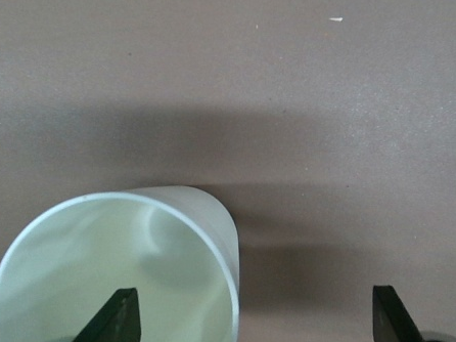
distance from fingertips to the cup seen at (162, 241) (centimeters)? 6.3
